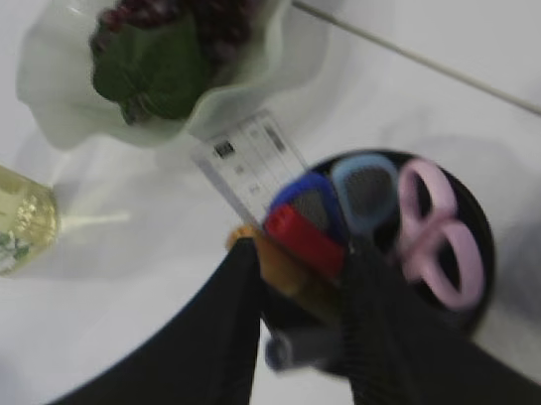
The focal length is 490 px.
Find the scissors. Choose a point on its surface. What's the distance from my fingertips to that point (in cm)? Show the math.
Where the fingertips would meet: at (298, 250), depth ≈ 12.1 cm
Scissors: at (423, 236), depth ≈ 16.4 cm
Forward = object depth - fingertip depth = 16.4 - 12.1 = 4.3 cm
Right of the fingertips ≈ 4.2 cm
Down from the fingertips ≈ 0.4 cm
Straight-line distance = √(forward² + right² + down²) = √(4.3² + 4.2² + 0.4²) = 6.0 cm
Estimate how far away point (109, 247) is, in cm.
32.3
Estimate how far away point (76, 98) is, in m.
0.357
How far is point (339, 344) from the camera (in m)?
0.154
